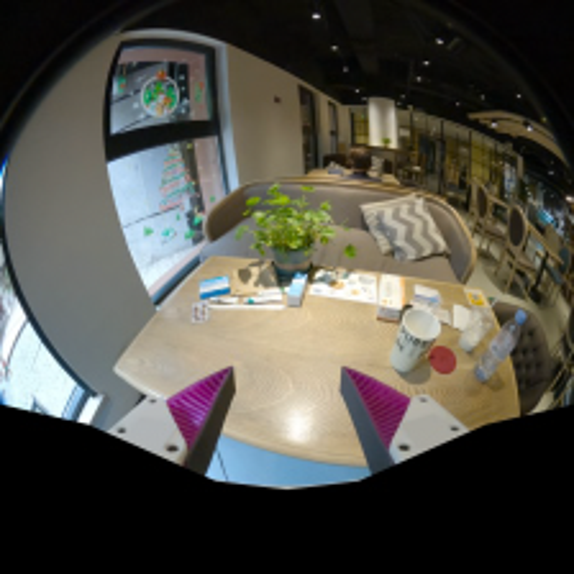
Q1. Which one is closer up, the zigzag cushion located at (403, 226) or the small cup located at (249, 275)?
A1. small cup

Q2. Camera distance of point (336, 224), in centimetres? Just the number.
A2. 159.4

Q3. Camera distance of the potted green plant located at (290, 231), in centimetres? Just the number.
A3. 64.8

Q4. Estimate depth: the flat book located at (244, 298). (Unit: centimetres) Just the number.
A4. 69.4

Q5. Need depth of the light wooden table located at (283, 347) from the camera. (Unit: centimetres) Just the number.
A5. 53.7

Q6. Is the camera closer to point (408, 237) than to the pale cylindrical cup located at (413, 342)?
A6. No

